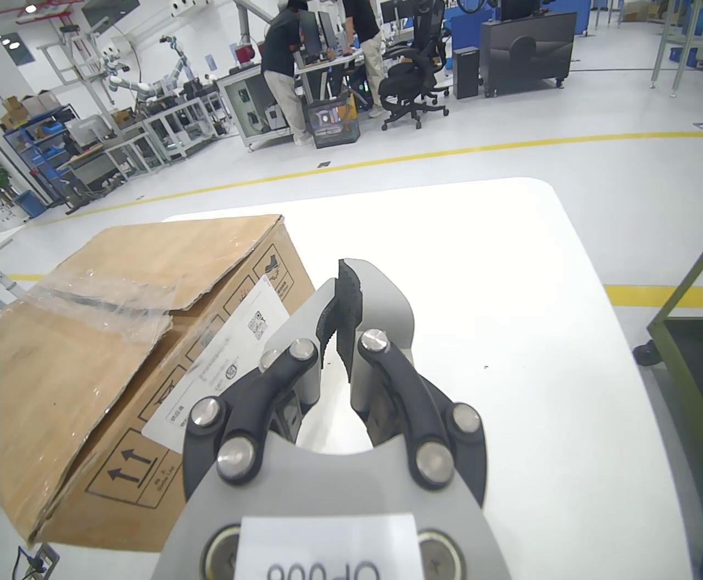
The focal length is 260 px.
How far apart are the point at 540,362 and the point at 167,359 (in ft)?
1.004

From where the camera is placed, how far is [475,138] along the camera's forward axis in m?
2.033

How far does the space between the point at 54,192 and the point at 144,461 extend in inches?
274.97

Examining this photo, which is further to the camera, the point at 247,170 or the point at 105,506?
the point at 247,170

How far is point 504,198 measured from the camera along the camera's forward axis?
42.7 centimetres

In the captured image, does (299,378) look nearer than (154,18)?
Yes

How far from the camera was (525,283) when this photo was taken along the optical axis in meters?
0.304

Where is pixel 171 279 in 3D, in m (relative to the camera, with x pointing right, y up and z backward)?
(-0.127, 0.001, -0.196)

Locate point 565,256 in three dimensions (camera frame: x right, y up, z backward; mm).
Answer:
(284, 32, -315)

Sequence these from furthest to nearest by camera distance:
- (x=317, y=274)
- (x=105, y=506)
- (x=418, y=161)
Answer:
(x=418, y=161) > (x=317, y=274) > (x=105, y=506)

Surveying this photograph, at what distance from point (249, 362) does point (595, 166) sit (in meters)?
2.102

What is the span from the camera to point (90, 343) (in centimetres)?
16.8

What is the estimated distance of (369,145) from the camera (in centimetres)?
248.2

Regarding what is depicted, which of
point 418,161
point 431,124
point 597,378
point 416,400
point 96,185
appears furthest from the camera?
point 96,185

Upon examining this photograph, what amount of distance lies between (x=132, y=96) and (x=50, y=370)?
6.673 metres

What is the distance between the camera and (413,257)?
39.0cm

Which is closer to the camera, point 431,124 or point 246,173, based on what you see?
point 431,124

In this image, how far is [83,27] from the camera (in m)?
4.235

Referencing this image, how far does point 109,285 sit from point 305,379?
221 mm

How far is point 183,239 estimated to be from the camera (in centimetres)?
25.0

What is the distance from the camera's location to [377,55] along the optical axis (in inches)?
109.52

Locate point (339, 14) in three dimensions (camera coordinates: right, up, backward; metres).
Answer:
(-0.008, 2.982, -2.749)

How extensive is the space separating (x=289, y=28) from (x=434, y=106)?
1.609m
